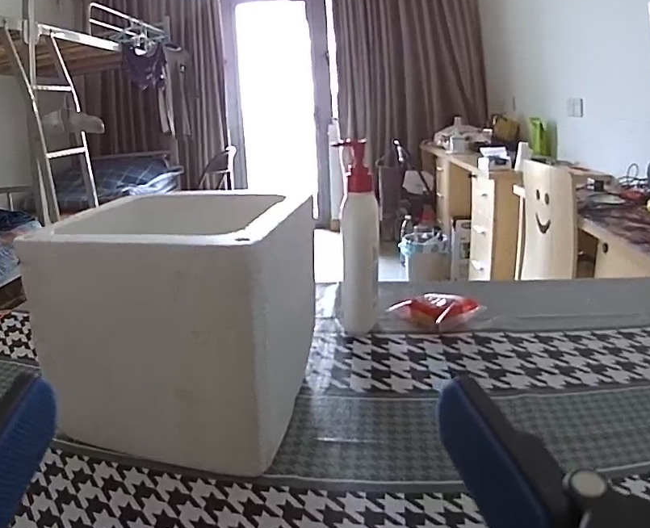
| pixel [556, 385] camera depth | 39.5 centimeters |
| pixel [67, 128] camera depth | 196.4 centimeters |
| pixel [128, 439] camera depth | 30.6 centimeters |
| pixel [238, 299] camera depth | 26.0 centimeters |
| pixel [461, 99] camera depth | 367.2 centimeters |
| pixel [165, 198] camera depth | 42.0 centimeters |
